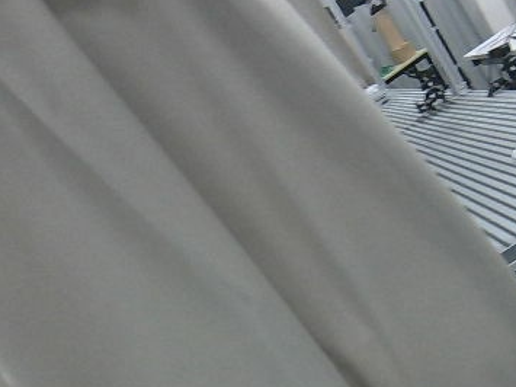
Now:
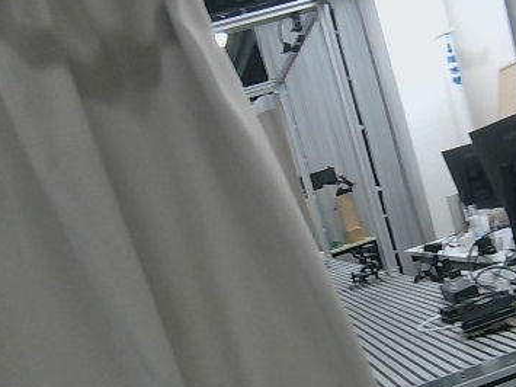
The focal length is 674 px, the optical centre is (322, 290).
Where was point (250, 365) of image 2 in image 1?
[343, 262]
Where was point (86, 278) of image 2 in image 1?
[138, 221]
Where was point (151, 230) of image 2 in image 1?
[190, 143]
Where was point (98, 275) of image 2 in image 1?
[149, 215]
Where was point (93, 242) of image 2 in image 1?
[132, 179]
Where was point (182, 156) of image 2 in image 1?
[196, 46]
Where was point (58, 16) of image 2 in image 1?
out of view
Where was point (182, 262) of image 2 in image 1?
[235, 169]
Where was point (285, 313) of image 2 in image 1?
[365, 194]
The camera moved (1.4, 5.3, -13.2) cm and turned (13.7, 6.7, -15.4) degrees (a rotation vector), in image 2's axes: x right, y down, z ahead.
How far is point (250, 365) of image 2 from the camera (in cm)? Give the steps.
Match in image 1: (343, 262)
Lens distortion: small
With the camera's turn undone = (343, 262) rotated by (-13.7, -6.7, 15.4) degrees = (249, 419)
Shift in y = 419 - 365 = 54 px
Pixels from centre = 419 - 290 = 129 px
Depth = (focal length · move down - pixels from centre · move ahead) / shift = (674 · 5.3 - 129 · (-13.2)) / 54 = (3572.2 - (-1702.8)) / 54 = 5275 / 54 = 97.7 cm
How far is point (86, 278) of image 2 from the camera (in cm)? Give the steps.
Match in image 1: (138, 221)
Lens distortion: small
With the camera's turn undone = (138, 221) rotated by (-13.7, -6.7, 15.4) degrees = (56, 323)
Shift in y = 323 - 278 = 45 px
Pixels from centre = 323 - 290 = 33 px
Depth = (focal length · move down - pixels from centre · move ahead) / shift = (674 · 5.3 - 33 · (-13.2)) / 45 = (3572.2 - (-435.6)) / 45 = 4007.8 / 45 = 89.1 cm
